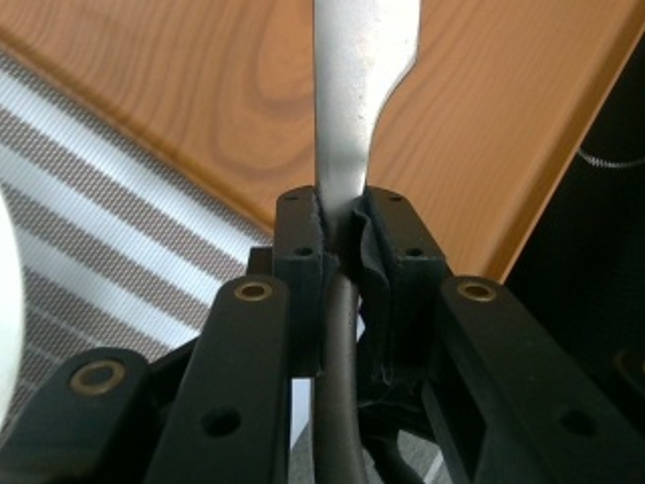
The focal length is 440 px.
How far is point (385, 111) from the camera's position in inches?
8.18

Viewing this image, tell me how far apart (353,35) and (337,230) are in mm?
42

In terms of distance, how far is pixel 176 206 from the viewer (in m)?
0.179

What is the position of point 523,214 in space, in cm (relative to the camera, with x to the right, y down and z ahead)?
(10.4, -1.4, 23.1)

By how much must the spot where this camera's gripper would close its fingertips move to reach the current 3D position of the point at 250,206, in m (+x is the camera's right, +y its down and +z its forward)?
(-0.037, -0.017, 0.075)

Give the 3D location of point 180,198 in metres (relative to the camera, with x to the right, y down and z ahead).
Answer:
(-0.059, -0.018, 0.179)

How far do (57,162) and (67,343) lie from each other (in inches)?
2.77

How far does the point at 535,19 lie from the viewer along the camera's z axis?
0.771 ft

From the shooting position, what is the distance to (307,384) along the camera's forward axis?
0.664ft

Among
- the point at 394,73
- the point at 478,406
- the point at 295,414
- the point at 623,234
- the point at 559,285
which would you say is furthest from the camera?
the point at 559,285

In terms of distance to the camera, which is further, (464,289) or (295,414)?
(295,414)

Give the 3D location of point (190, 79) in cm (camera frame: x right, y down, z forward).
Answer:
(-5.4, -6.6, 17.6)

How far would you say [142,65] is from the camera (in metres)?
0.169

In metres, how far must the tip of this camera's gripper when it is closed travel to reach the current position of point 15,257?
0.104

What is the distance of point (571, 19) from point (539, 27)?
23mm

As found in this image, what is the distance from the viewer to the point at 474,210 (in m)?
0.227

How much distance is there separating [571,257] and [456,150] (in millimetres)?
129

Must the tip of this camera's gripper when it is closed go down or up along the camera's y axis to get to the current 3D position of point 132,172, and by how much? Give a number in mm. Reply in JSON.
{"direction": "up", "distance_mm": 30}

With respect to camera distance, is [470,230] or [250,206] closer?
[250,206]

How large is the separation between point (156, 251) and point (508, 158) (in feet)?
0.596

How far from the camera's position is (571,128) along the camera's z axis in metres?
0.239

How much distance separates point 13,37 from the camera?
0.501ft

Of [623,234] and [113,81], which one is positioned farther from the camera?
[623,234]

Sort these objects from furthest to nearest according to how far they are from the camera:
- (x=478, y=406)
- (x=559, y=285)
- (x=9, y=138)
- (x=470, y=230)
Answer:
(x=559, y=285), (x=470, y=230), (x=9, y=138), (x=478, y=406)

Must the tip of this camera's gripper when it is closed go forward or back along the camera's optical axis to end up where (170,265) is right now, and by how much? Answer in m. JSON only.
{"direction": "forward", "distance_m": 0.067}

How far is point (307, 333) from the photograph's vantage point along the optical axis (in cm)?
8.2
